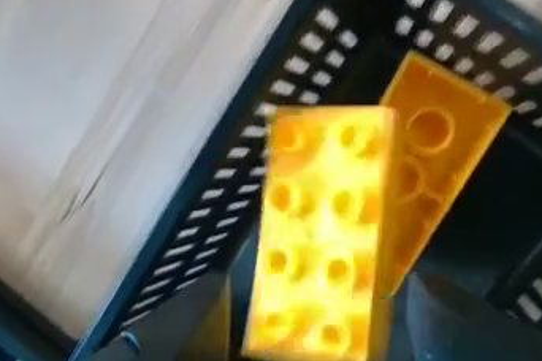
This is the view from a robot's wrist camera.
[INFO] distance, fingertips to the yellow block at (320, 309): 1.8 cm
